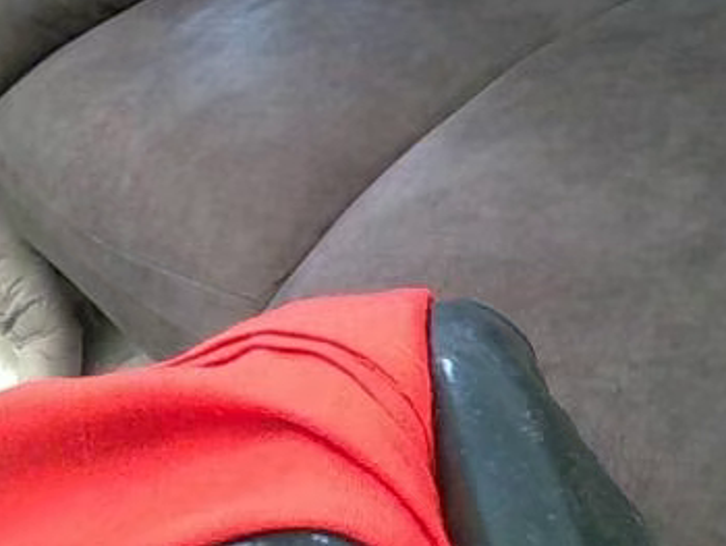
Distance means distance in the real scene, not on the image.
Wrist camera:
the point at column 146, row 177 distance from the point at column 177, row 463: 66.5 cm
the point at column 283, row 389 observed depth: 6.8 cm
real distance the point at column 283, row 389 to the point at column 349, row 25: 72.7 cm
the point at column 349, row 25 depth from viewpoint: 75.7 cm
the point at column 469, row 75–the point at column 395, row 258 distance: 20.7 cm
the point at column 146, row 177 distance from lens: 70.7 cm
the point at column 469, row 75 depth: 67.8 cm
